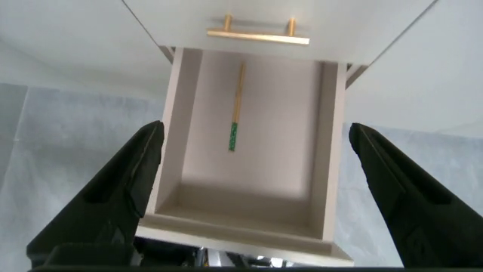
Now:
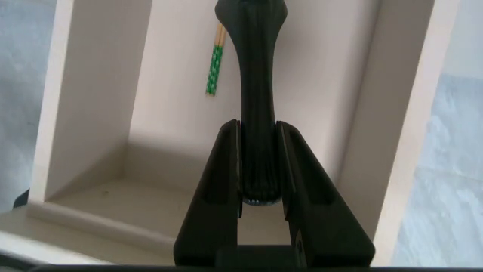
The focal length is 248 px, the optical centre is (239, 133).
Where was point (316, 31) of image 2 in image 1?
[289, 112]
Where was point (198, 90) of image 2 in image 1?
[222, 149]
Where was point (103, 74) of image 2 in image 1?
[174, 143]
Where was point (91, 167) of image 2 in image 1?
[166, 198]
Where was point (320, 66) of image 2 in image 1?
[294, 130]
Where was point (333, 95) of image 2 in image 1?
[303, 146]
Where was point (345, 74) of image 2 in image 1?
[308, 134]
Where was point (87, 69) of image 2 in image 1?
[169, 142]
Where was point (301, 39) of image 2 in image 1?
[282, 116]
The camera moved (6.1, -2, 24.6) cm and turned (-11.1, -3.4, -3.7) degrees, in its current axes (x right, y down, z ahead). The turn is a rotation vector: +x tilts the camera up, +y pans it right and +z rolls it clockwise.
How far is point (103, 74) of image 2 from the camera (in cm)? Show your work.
Match in image 1: (174, 143)
Lens distortion: small
With the camera's turn undone = (174, 143) rotated by (11.1, 3.4, 3.7) degrees = (190, 91)
Disparity in x = 190 − 103 = 87 px
Pixels from centre = 190 − 239 = -49 px
Depth = (focal length × move right − pixels from centre × move ahead) ÷ disparity = (248 × 6.1 − (-49) × 24.6) ÷ 87 = (1512.8 − (-1205.4)) ÷ 87 = 2718.2 ÷ 87 = 31.2 cm
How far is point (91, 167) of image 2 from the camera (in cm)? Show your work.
Match in image 1: (166, 198)
Lens distortion: small
With the camera's turn undone = (166, 198) rotated by (11.1, 3.4, 3.7) degrees = (181, 144)
Disparity in x = 181 − 91 = 90 px
Pixels from centre = 181 − 239 = -58 px
Depth = (focal length × move right − pixels from centre × move ahead) ÷ disparity = (248 × 6.1 − (-58) × 24.6) ÷ 90 = (1512.8 − (-1426.8)) ÷ 90 = 2939.6 ÷ 90 = 32.7 cm
